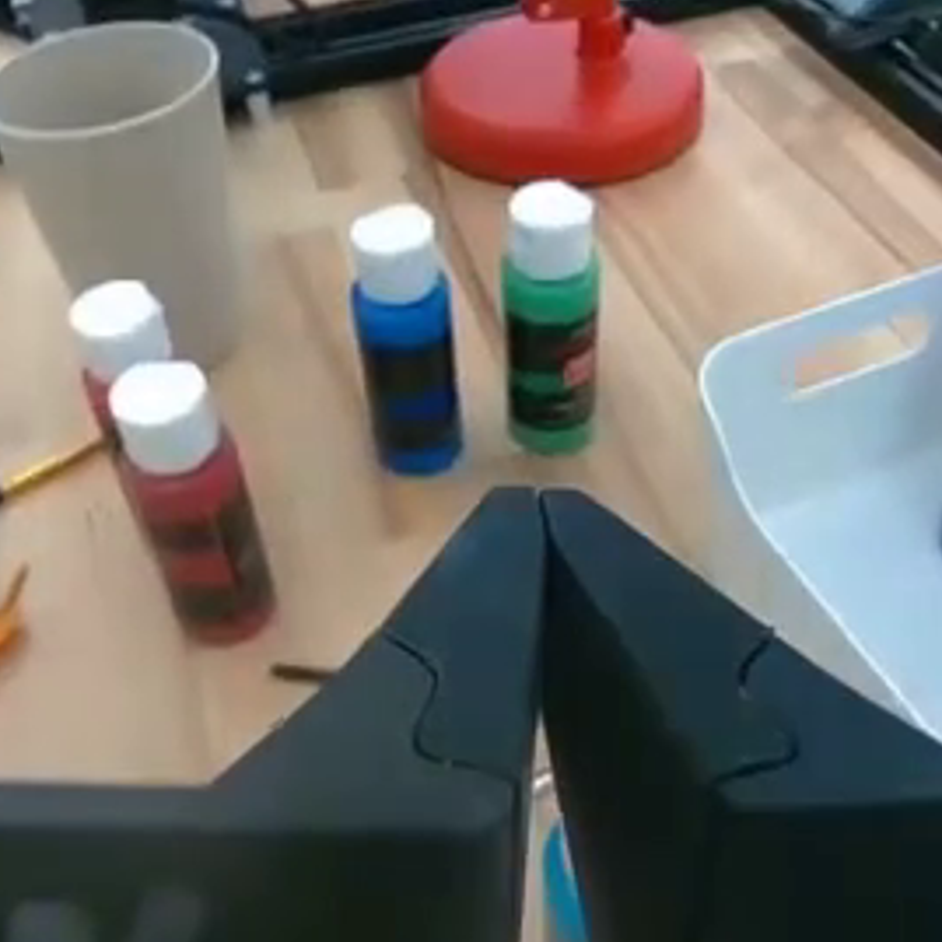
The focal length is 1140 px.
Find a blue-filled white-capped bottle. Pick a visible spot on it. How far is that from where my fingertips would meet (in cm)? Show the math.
Where the fingertips would meet: pixel (552, 606), depth ≈ 10.9 cm
Blue-filled white-capped bottle: pixel (400, 295), depth ≈ 36.9 cm
Forward = object depth − fingertip depth = 36.9 − 10.9 = 26.0 cm
Right of the fingertips ≈ -2.4 cm
Down from the fingertips ≈ -5.6 cm
Straight-line distance = √(forward² + right² + down²) = √(26.0² + (-2.4)² + (-5.6)²) = 26.7 cm
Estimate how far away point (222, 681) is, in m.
0.360
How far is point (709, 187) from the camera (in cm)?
54.4
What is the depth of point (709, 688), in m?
0.068
